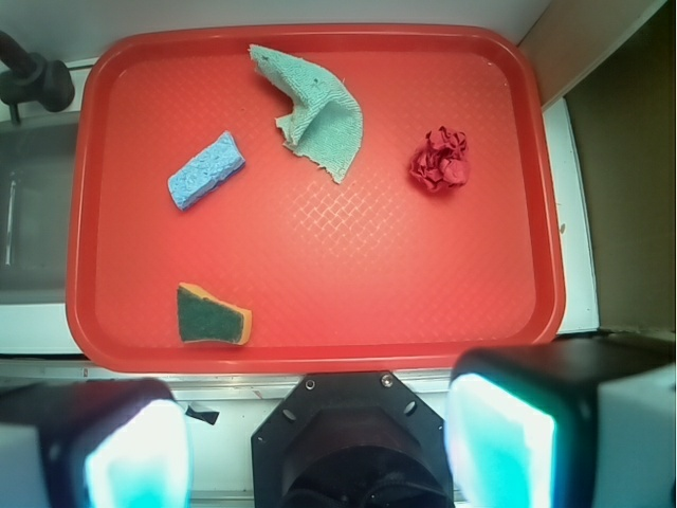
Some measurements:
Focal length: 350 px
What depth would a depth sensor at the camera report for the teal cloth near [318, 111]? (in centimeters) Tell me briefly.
About 27.6 centimeters from the camera.

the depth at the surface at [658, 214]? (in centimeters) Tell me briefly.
24.5 centimeters from the camera.

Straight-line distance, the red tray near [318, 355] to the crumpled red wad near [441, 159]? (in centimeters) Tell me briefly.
17.9 centimeters

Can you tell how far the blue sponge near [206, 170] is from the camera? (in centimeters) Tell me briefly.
27.4 centimeters or so.

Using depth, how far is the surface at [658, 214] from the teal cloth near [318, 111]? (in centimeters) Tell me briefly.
approx 27.8 centimeters

